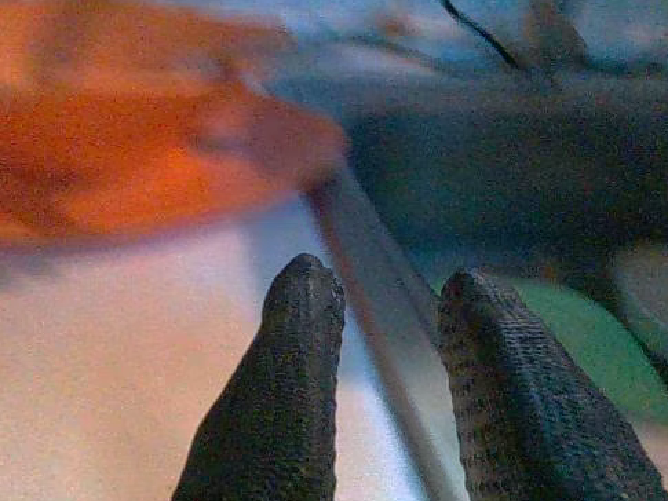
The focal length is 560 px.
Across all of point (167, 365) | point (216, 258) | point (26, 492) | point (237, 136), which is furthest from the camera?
point (237, 136)

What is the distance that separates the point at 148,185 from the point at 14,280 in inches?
3.06

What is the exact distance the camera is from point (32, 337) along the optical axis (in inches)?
7.41

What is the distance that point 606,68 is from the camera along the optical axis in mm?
584

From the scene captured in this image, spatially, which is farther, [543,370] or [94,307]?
[94,307]

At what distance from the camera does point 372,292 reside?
0.225 m

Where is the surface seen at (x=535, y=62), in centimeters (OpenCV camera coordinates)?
(19.5, -18.3, 53.9)

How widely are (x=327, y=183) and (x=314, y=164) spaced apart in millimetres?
12

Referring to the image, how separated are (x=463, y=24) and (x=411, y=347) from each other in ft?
1.365

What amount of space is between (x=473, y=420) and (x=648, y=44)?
0.647 m

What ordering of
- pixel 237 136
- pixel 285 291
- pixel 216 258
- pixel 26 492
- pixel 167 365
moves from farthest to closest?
pixel 237 136
pixel 216 258
pixel 167 365
pixel 26 492
pixel 285 291

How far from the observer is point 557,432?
0.060 metres

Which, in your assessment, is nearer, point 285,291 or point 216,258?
point 285,291

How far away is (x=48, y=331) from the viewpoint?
7.56 inches

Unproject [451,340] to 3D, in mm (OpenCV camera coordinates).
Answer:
(20, 16, 96)

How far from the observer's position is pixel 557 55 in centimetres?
54.1

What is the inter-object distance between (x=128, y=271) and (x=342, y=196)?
0.117 meters

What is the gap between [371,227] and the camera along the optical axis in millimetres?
272

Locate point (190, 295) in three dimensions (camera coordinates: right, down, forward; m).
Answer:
(-0.055, 0.017, 0.216)

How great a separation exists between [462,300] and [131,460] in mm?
112

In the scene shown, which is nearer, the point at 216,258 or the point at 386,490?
the point at 386,490

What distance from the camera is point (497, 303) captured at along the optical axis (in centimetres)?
8.2

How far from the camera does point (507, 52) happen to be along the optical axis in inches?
20.98
